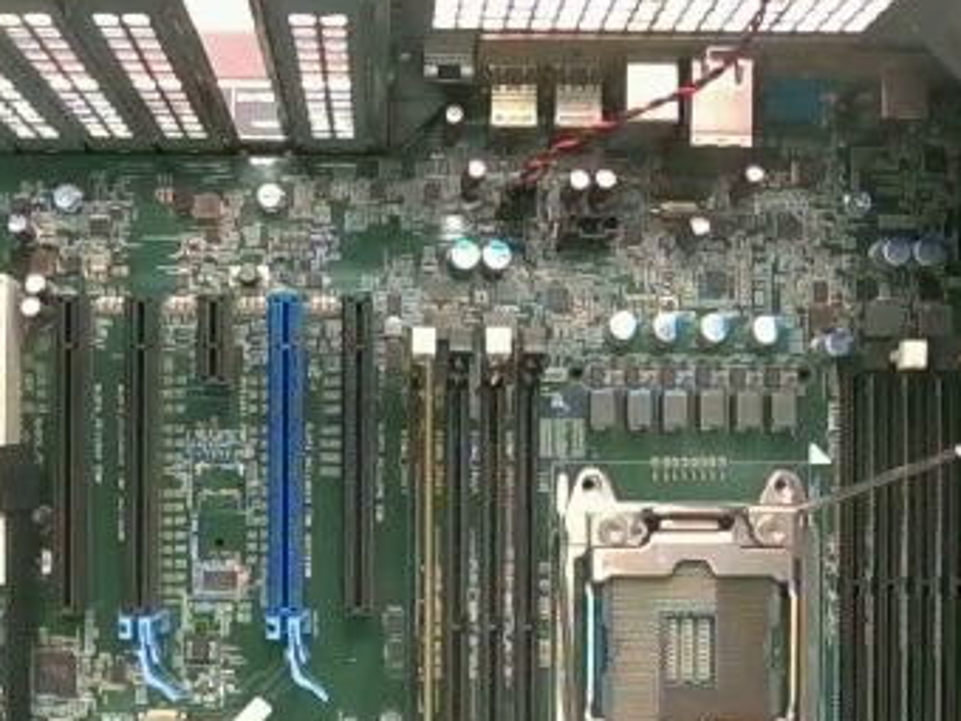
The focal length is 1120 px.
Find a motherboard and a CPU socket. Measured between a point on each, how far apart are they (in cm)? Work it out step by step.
Motherboard: pixel (447, 465), depth ≈ 32.0 cm
CPU socket: pixel (688, 598), depth ≈ 32.0 cm
Difference across the image ≈ 7.9 cm
Depth difference = 32.0 − 32.0 = 0.0 cm
Total distance = √(difference across the image² + depth difference²) = √(7.9² + 0.0²) = 7.9 cm
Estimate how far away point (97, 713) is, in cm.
32.1
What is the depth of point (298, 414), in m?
0.32
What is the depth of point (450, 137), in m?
0.32
